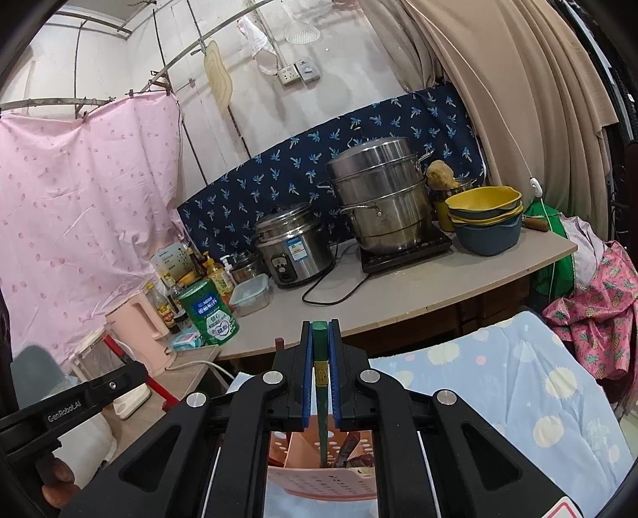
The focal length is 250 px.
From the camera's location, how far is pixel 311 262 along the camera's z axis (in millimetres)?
856

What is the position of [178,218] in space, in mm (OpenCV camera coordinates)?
(-751, -263, 1134)

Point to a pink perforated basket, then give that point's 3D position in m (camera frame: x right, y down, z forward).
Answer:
(319, 478), at (-0.001, 0.204, 0.175)

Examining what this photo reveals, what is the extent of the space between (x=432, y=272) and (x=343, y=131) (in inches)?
26.32

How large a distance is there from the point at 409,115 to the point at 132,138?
48.93 inches

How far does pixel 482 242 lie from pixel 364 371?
0.634 meters

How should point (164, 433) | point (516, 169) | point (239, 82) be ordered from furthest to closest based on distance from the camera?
point (239, 82)
point (516, 169)
point (164, 433)

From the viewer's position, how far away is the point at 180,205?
1150 millimetres

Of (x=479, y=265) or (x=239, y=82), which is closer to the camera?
(x=479, y=265)

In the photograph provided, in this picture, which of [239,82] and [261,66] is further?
[239,82]

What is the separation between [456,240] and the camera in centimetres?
72.7

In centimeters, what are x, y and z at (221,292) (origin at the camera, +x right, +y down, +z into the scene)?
(-43.4, 10.7, 101.6)

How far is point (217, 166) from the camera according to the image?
112.4cm

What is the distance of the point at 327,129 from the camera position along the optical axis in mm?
904

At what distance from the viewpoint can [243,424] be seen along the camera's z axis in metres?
0.053

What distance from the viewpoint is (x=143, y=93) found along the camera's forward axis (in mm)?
763

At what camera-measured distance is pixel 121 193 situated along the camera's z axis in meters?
0.785

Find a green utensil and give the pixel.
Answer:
(320, 351)

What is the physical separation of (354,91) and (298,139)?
37.1 centimetres
